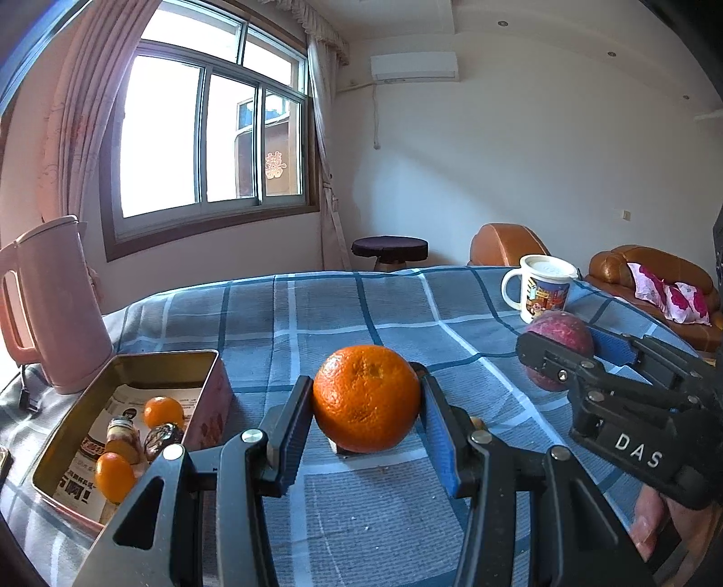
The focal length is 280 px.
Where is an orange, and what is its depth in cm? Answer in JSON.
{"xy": [367, 394], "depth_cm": 9.9}
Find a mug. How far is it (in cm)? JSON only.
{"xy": [546, 276], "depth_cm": 33.8}
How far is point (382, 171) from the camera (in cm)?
237.9
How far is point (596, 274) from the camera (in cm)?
183.3
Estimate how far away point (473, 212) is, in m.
2.281
